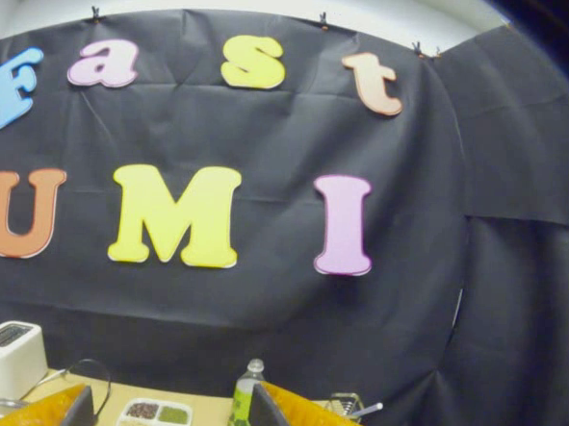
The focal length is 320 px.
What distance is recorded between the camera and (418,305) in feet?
2.534

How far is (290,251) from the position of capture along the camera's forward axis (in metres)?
0.746

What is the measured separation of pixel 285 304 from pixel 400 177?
474 mm

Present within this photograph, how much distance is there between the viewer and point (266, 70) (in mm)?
761

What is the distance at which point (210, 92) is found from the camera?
28.93 inches

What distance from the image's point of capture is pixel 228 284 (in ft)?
2.359

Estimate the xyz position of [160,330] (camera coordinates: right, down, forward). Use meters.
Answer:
(-0.307, 0.341, 0.684)

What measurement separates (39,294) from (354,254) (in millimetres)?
871

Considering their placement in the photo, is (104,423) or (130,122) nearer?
(104,423)

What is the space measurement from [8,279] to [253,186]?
0.770 meters

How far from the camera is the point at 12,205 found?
0.631 m

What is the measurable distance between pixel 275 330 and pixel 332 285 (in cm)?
19.4

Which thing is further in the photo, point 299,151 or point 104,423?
point 299,151

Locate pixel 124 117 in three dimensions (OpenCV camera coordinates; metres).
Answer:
(-0.387, -0.305, 0.703)

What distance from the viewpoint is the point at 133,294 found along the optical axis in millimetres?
679

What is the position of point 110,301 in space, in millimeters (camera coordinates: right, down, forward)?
(-444, 255, 668)

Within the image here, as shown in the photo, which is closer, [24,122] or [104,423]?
[104,423]

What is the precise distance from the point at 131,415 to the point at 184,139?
732 mm

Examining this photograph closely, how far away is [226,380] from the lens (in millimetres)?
708

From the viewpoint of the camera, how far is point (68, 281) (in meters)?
0.649

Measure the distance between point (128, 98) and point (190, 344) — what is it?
76.9 cm
